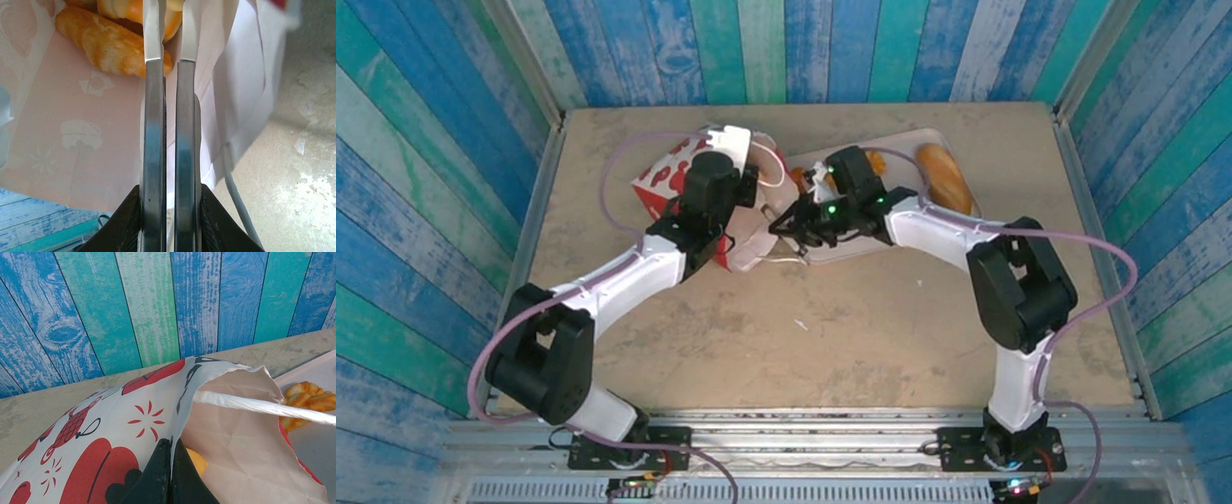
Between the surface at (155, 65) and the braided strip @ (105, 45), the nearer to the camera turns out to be the surface at (155, 65).
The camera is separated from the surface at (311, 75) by 5.4 in.
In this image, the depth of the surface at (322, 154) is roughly 5.4 in.
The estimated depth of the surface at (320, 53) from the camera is 5.2 in.
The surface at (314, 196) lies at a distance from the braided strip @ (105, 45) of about 8.9 in.
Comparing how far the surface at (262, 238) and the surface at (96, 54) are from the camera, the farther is the surface at (96, 54).
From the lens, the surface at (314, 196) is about 5.7 in away.
